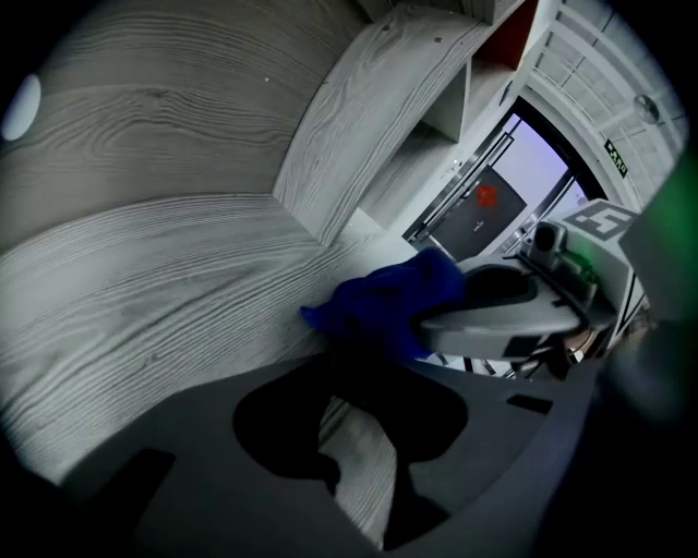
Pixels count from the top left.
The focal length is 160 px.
> Pick the nearer of the surface at (x=230, y=186) and the surface at (x=408, y=158). Answer in a sentence.
It's the surface at (x=230, y=186).
> What is the distance between the camera and the surface at (x=456, y=217)? Tell me briefly.
About 93.5 inches.
> In terms of distance to the camera, which is greater: the surface at (x=441, y=223) or the surface at (x=303, y=274)? Answer in a sentence.
The surface at (x=441, y=223) is the farther one.
